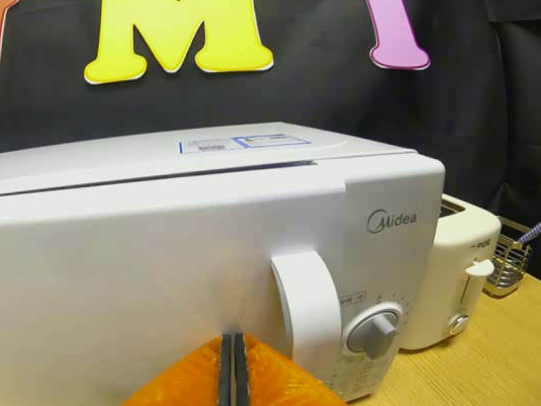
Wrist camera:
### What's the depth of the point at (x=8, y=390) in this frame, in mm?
Looks like 121 mm.

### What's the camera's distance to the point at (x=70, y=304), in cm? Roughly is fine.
It's roughly 12 cm from the lens.

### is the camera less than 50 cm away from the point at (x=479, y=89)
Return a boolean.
false

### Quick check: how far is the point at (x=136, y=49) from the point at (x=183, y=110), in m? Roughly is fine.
Close to 0.17 m.

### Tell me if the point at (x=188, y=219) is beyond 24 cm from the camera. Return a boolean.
false

